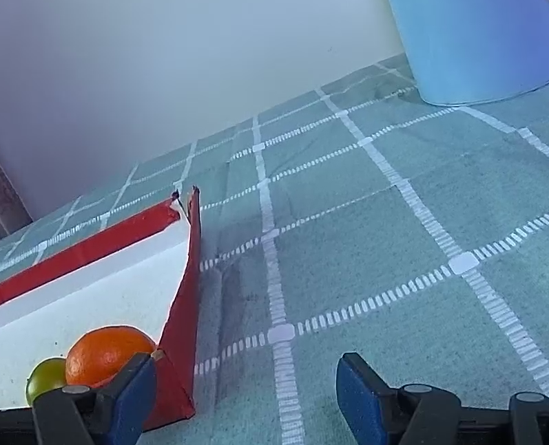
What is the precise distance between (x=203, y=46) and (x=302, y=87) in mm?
243

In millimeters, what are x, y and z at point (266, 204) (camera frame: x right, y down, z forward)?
(-6, -13, 387)

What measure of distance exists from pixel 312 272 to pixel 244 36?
36.53 inches

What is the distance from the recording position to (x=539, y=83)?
0.375 metres

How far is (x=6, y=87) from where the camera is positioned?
1.240 meters

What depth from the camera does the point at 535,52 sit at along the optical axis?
14.54 inches

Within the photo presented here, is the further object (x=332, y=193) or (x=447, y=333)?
(x=332, y=193)

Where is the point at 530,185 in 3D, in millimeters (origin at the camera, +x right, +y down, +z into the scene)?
(140, -21, 257)

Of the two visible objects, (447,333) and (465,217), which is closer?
(447,333)

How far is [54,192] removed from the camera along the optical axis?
1.374m

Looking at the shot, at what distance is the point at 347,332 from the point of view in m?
0.218

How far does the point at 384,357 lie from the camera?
0.195 metres

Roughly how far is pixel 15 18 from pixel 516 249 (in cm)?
132.5

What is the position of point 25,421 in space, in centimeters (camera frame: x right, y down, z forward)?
(-4.7, 3.8, 8.4)

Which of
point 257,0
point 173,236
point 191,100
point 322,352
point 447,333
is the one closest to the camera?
point 447,333

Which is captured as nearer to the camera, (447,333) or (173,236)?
(447,333)

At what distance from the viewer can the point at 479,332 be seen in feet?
0.605

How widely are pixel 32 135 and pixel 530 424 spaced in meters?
1.438

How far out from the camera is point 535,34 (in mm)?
366

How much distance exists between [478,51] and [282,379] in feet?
1.023

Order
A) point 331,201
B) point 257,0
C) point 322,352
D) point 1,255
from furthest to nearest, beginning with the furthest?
point 257,0, point 1,255, point 331,201, point 322,352

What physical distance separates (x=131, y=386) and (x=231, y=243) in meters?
0.245

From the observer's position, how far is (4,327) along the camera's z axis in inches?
14.98
